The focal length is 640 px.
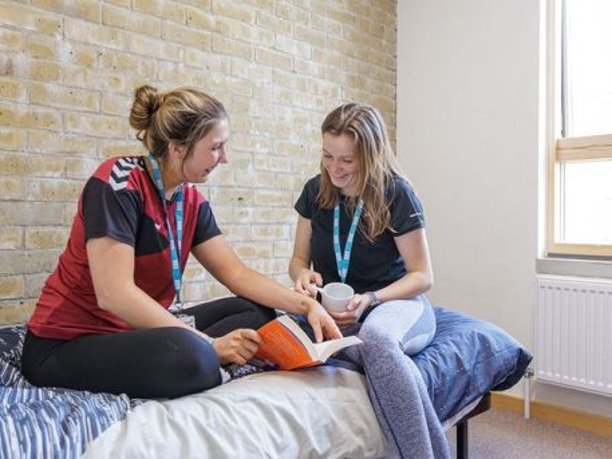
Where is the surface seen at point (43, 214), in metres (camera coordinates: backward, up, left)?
(-2.15, 0.05, 0.91)

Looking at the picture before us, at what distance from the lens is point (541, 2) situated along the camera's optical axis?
3.00 m

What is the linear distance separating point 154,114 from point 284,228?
1.42 meters

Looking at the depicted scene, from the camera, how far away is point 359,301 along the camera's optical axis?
189cm

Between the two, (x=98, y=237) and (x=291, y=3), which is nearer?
(x=98, y=237)

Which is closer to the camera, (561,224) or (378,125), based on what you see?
(378,125)

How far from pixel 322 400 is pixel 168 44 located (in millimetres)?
1618

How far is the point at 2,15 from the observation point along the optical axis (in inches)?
79.6

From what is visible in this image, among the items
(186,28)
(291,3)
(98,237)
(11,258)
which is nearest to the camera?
(98,237)

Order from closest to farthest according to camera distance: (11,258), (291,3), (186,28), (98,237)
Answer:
(98,237) < (11,258) < (186,28) < (291,3)

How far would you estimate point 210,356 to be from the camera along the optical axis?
143 centimetres

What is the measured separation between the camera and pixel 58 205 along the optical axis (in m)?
2.19

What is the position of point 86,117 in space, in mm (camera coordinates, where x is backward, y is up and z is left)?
(-2247, 404, 789)

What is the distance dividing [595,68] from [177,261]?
2269mm

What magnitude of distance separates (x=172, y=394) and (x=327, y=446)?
0.38 m

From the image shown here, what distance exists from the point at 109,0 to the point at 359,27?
151cm

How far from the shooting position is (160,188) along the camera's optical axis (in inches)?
65.9

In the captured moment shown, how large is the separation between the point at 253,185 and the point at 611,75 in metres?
1.69

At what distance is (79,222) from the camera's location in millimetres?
1584

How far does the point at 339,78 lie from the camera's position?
332 centimetres

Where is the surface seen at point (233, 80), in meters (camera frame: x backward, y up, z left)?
(-2.78, 0.65, 0.32)

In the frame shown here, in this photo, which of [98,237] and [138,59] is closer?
[98,237]

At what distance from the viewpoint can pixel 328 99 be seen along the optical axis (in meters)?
3.26
